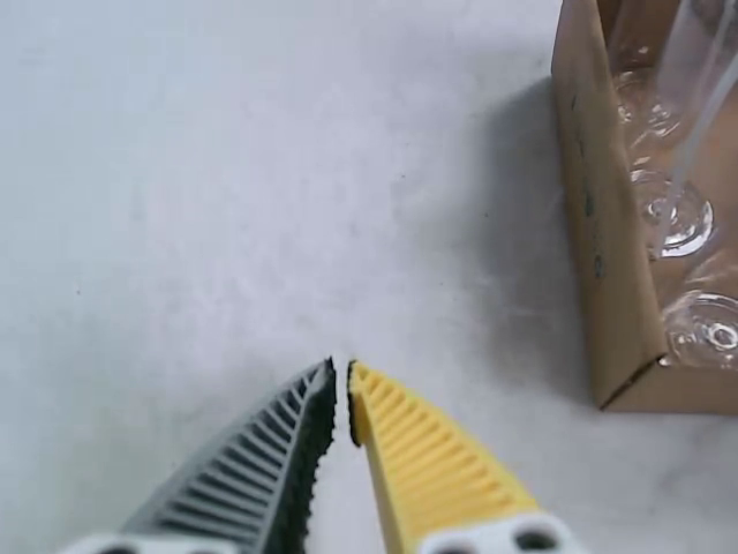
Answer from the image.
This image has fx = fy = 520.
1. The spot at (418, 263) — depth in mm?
194 mm
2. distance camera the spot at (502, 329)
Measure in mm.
179 mm
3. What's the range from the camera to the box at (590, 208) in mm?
166 mm
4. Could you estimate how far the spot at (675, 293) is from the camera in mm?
170 mm
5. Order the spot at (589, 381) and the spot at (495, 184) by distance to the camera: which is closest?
The spot at (589, 381)
